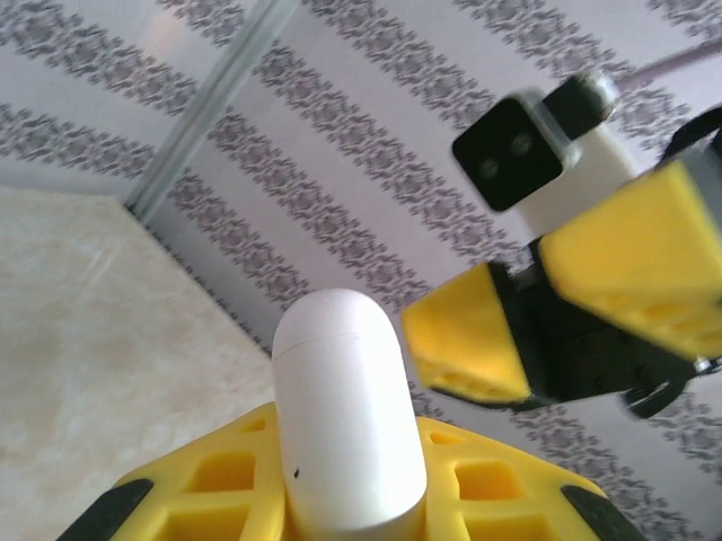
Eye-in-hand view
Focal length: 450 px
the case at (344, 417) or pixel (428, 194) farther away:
Pixel (428, 194)
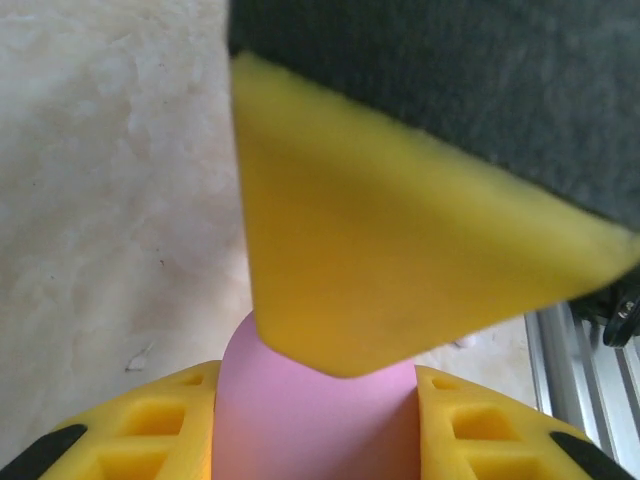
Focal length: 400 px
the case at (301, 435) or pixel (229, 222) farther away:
Pixel (229, 222)
